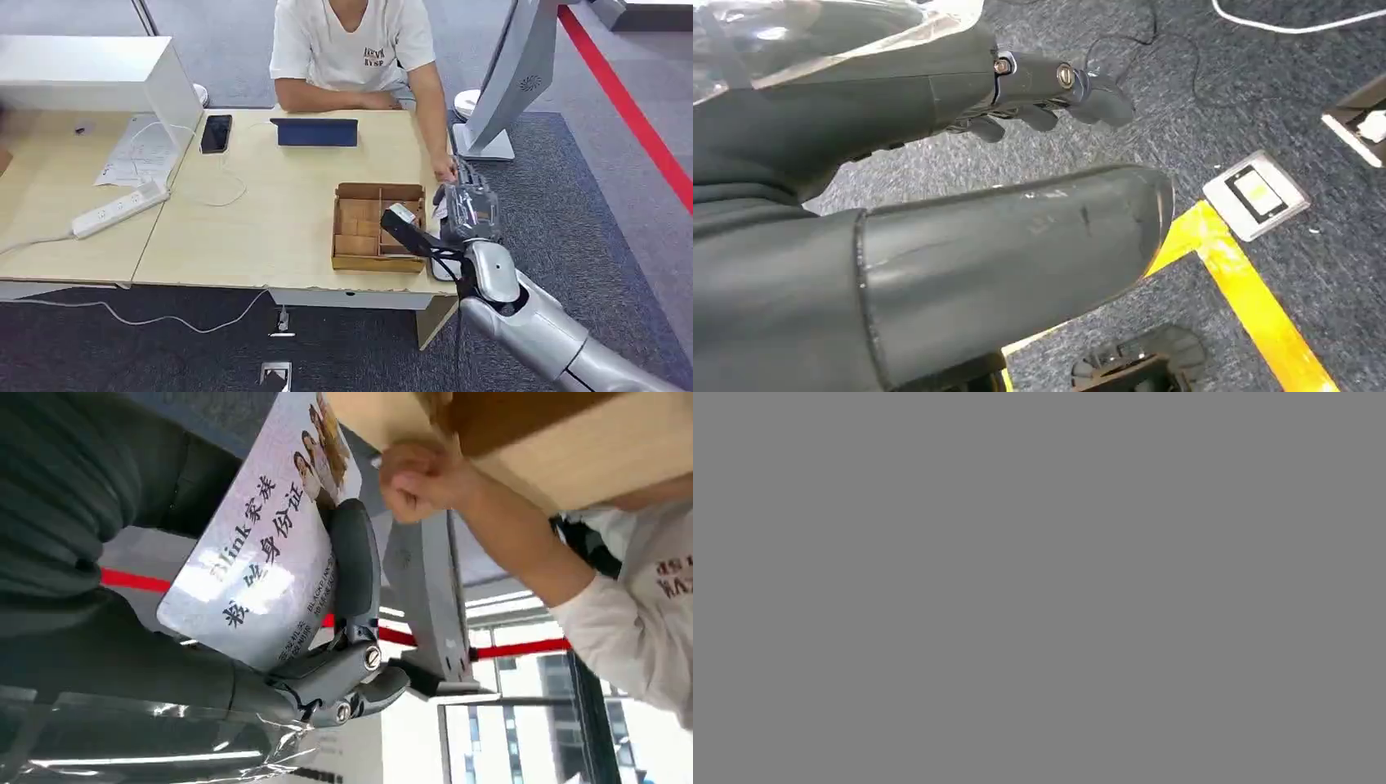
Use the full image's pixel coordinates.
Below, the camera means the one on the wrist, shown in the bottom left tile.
the spot at pixel <458, 445> → the spot at pixel <456, 441> length (centimetres): 0.3
the spot at pixel <458, 445> depth (from camera) (centimetres): 21.2
the spot at pixel <456, 441> distance from viewpoint (centimetres): 21.2
